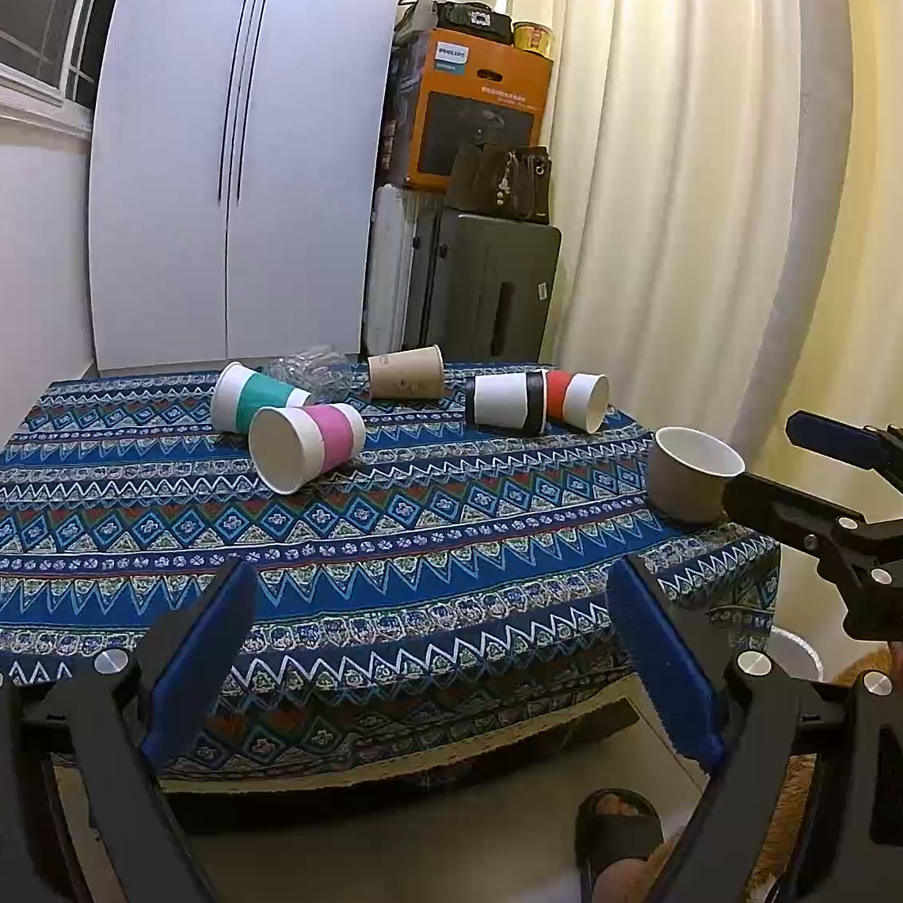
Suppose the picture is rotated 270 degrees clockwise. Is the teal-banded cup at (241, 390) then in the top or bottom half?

bottom

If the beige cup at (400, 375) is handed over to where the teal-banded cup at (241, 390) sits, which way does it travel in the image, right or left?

left

